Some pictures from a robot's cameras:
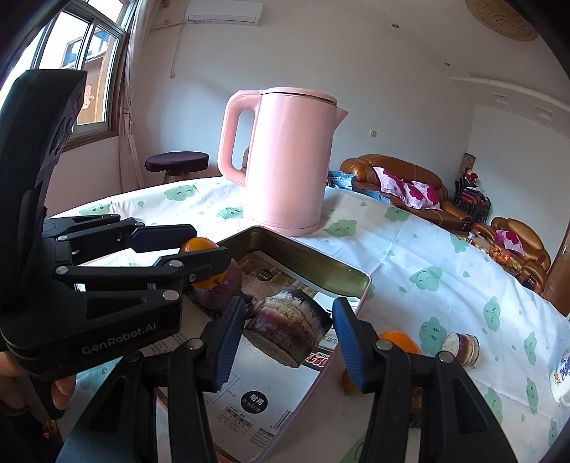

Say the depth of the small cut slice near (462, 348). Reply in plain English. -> Somewhere near 14.6 centimetres.
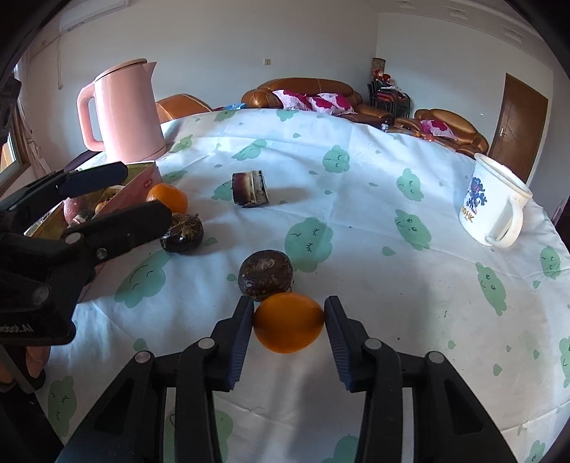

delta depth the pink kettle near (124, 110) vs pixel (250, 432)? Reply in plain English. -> Roughly 17.5 centimetres farther from the camera.
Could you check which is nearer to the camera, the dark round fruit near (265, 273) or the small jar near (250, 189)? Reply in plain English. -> The dark round fruit is the nearer one.
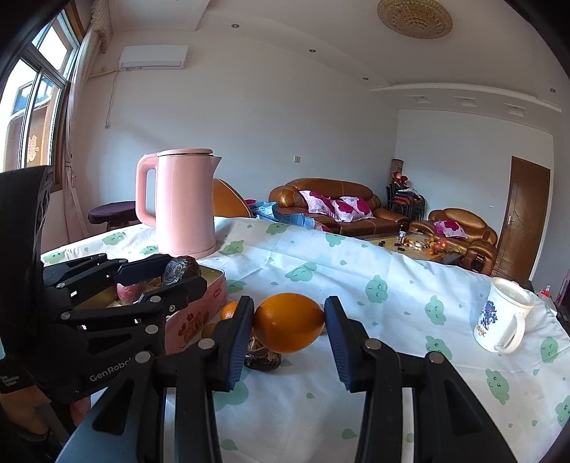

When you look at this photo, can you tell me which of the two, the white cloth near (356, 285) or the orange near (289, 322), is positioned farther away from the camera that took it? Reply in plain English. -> It would be the white cloth.
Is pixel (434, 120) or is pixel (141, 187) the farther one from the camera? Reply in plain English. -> Pixel (434, 120) sits farther back.
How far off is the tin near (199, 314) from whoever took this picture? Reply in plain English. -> That's 24.2 centimetres.
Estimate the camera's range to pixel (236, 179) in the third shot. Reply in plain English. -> I'd estimate 256.3 centimetres.
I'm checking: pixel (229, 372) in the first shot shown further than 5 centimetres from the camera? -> yes
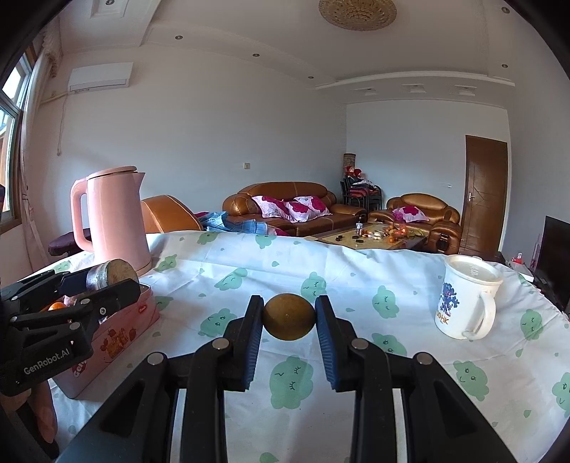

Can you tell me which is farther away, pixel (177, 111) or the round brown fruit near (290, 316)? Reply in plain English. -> pixel (177, 111)
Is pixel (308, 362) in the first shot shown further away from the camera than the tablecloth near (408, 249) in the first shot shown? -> no
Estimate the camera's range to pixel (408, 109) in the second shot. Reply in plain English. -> Close to 295.2 centimetres.
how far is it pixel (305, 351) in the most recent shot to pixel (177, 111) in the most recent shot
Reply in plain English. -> Estimated: 281.8 centimetres.
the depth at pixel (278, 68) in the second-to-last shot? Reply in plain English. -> About 228.1 centimetres.
